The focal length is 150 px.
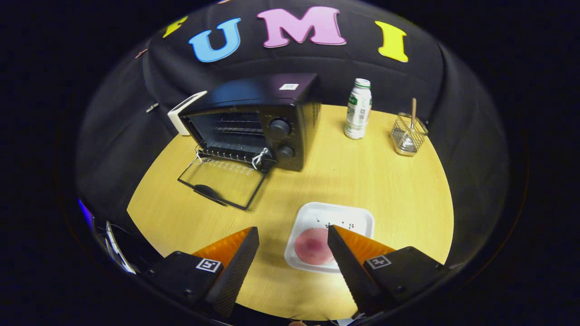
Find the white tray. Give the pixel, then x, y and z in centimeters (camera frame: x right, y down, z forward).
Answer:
(358, 220), at (12.8, 11.7, 26.0)

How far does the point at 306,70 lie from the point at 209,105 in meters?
0.490

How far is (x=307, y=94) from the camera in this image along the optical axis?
0.258 meters

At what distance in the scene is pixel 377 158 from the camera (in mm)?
354

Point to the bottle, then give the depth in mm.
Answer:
(358, 108), 332 mm

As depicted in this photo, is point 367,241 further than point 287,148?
No

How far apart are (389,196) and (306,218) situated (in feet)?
0.649

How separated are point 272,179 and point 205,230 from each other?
0.221 metres

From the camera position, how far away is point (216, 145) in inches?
16.80

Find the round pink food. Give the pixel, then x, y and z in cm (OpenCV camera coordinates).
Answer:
(313,246), at (3.5, 16.2, 23.3)

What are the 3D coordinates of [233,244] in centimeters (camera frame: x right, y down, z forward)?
(-5.1, 7.3, 10.2)

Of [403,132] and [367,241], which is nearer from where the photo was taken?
[367,241]

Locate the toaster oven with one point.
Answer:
(253,120)

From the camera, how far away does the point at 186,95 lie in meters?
0.629

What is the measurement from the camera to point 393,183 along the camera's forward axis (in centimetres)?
30.0

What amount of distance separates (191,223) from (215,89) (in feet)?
1.438

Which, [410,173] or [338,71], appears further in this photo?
[338,71]

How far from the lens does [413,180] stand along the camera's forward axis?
29.2cm

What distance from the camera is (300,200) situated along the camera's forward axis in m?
0.308

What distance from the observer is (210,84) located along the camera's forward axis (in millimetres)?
586

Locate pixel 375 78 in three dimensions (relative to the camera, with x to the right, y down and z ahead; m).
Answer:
(0.377, -0.479, 0.478)
